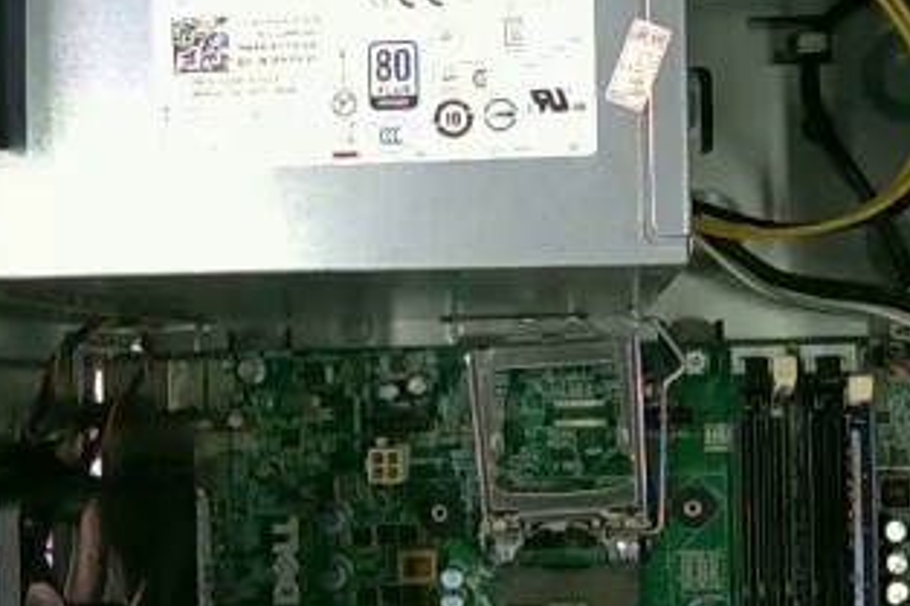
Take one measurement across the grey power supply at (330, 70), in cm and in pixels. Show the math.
Physical span ≈ 11.5 cm
Opposite edges: (28, 78), (683, 62)
Span in pixels = √((683 - 28)² + (78 - 62)²) = 655 px
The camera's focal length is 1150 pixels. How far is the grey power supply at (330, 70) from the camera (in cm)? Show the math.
Distance = focal length × physical span / span in pixels = 1150 × 11.5 / 655 = 20.2 cm
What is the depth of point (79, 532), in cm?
23.7
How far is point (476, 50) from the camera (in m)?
0.200
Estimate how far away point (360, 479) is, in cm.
34.1
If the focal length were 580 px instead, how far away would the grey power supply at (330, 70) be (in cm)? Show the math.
Distance = focal length × physical span / span in pixels = 580 × 11.5 / 655 = 10.2 cm
